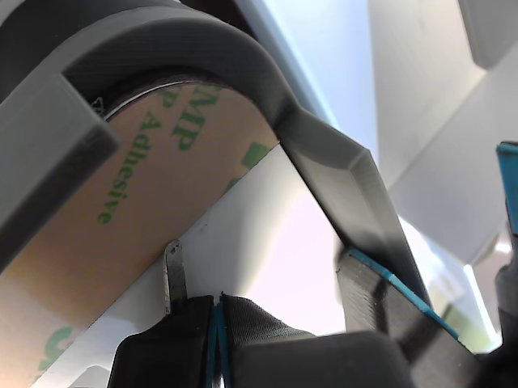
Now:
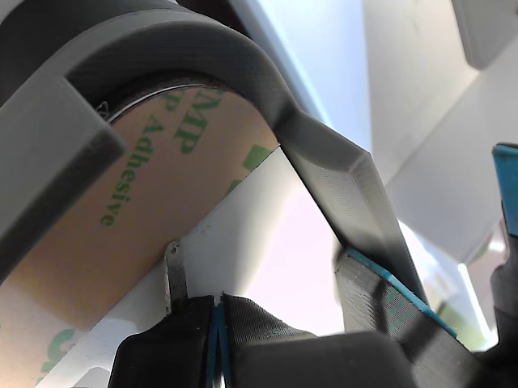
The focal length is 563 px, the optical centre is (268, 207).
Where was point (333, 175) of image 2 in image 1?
[333, 173]
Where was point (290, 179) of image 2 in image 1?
[291, 177]
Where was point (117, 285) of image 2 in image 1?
[115, 283]
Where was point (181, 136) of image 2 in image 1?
[179, 133]
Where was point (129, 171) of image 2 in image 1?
[127, 168]
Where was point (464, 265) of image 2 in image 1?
[469, 266]
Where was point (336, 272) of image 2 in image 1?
[337, 272]
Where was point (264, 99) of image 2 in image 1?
[263, 97]
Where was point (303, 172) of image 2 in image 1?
[303, 170]
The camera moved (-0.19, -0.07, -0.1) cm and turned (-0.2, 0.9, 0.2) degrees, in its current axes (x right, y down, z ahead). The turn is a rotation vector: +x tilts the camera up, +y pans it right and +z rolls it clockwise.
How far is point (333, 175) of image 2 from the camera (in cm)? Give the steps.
Match in image 1: (333, 173)
Lens distortion: small
With the camera's turn undone = (333, 173) rotated by (0.2, -0.9, -0.2) degrees = (324, 171)
Shift in x = 324 - 333 = -9 px, too small to triangulate
Estimated depth ≈ 11.5 cm
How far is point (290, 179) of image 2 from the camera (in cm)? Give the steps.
Match in image 1: (291, 177)
Lens distortion: small
With the camera's turn undone = (291, 177) rotated by (0.2, -0.9, -0.2) degrees = (282, 175)
Shift in x = 282 - 290 = -8 px, too small to triangulate
Estimated depth ≈ 12.5 cm
